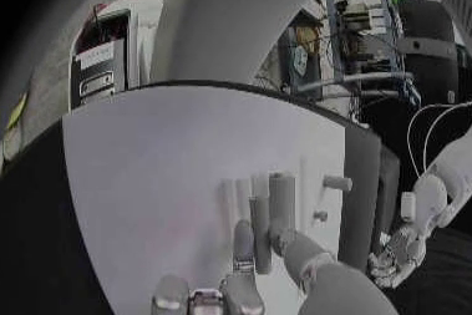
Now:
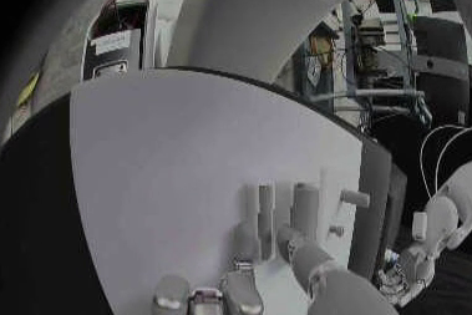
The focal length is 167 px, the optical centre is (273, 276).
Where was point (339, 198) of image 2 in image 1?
[322, 184]
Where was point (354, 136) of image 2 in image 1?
[337, 123]
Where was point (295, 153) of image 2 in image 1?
[276, 146]
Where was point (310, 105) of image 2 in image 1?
[290, 98]
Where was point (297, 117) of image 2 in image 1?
[276, 113]
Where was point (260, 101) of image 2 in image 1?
[240, 103]
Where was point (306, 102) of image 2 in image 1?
[286, 96]
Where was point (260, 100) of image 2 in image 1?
[240, 101]
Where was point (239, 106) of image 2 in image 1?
[220, 110]
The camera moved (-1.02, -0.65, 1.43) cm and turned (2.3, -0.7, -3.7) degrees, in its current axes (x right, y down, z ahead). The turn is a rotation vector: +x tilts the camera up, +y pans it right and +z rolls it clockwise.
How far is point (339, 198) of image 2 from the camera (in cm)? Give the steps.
In image 1: (322, 184)
Lens distortion: too large to triangulate
Depth by eye ~ 23.7 cm
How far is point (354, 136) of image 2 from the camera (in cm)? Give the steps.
In image 1: (337, 123)
Lens distortion: too large to triangulate
Depth by eye ~ 23.7 cm
